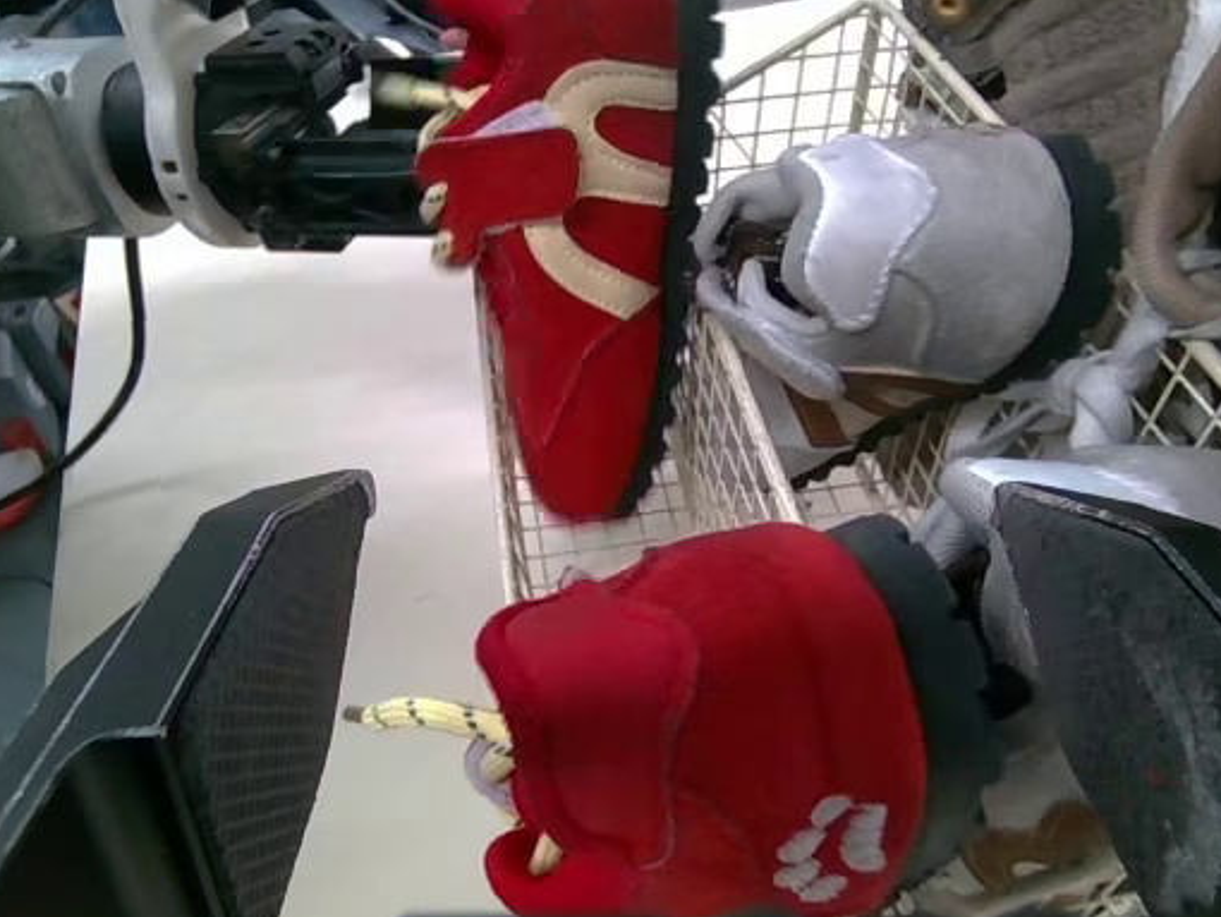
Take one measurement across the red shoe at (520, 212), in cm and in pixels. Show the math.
True span: about 6.6 cm
Edges: (427, 207), (692, 223)
Span in pixels = sqrt((692 - 427)^2 + (223 - 207)^2) = 265 px
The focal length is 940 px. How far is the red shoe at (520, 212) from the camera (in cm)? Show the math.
Depth = focal length * true span / span in pixels = 940 * 6.6 / 265 = 23.4 cm
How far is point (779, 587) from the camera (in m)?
0.13
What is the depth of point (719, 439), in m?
0.26
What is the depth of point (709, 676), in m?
0.13
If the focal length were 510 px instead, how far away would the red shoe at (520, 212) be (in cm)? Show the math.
Depth = focal length * true span / span in pixels = 510 * 6.6 / 265 = 12.7 cm
